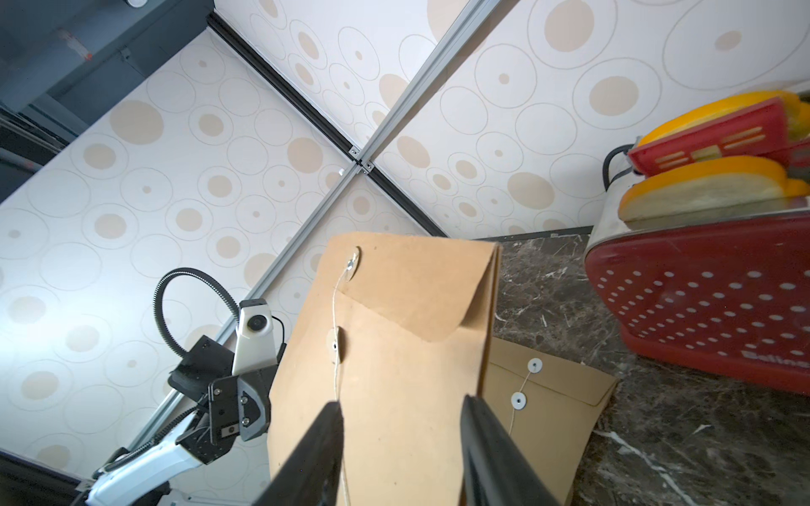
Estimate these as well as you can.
the red toaster at <710, 298> left/right of gripper	right
approach-axis distance from the jaw tips to the red toaster at <710, 298> (inches)	5
